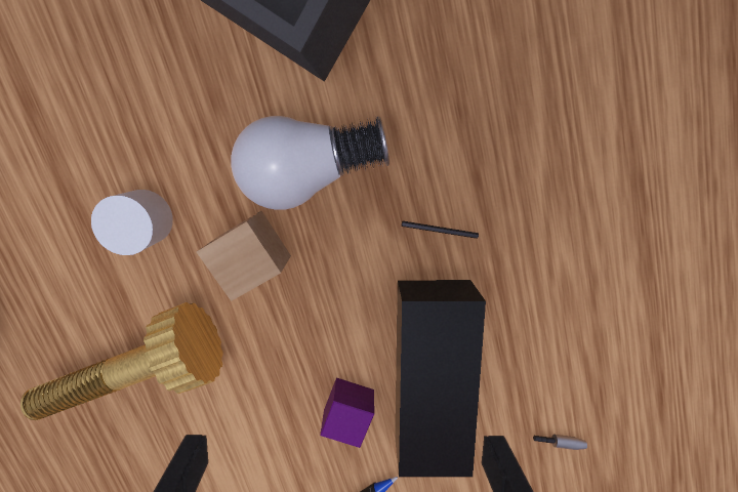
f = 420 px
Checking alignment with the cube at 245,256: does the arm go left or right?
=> Left.
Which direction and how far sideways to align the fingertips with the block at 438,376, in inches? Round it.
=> Right: 2 in.
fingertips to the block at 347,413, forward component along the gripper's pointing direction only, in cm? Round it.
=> 11 cm.
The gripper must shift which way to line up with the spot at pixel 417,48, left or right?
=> Right.
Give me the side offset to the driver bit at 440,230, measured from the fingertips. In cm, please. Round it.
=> Right: 5 cm.
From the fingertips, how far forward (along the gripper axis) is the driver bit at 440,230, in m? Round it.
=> 0.13 m.
